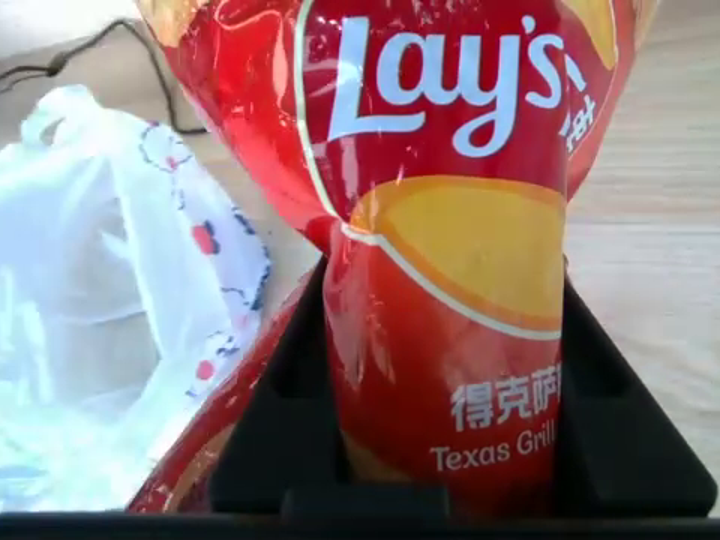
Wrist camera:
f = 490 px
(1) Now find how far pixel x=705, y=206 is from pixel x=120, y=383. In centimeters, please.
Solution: 47.4 cm
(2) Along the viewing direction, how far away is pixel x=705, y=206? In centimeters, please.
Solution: 28.4 cm
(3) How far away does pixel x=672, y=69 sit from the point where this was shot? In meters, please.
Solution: 0.321 m
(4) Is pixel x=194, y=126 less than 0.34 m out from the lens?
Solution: No
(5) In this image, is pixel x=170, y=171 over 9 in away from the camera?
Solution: Yes
